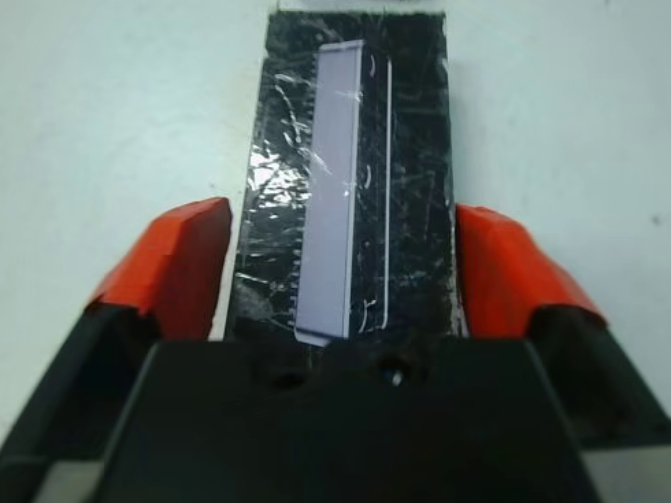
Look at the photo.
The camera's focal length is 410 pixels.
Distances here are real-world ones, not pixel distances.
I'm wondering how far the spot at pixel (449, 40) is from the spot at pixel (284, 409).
15.6 cm.
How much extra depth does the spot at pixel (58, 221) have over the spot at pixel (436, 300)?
3.6 cm.
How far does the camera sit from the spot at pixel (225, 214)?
11.7 cm.
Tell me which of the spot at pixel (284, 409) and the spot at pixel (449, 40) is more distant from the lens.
The spot at pixel (449, 40).
